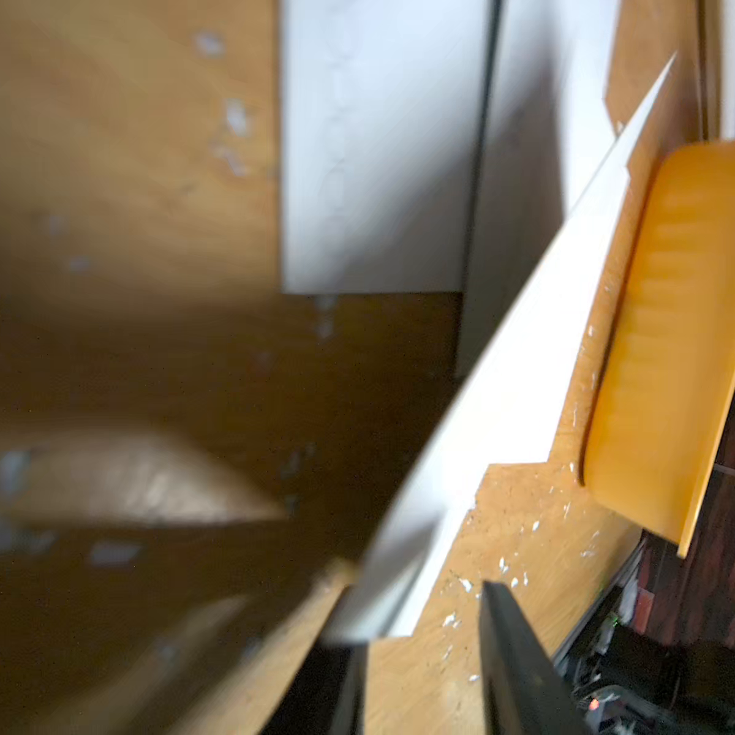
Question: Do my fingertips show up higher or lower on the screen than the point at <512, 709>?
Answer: higher

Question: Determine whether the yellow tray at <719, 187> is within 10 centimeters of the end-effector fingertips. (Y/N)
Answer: N

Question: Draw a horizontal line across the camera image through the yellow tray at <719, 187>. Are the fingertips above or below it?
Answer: below

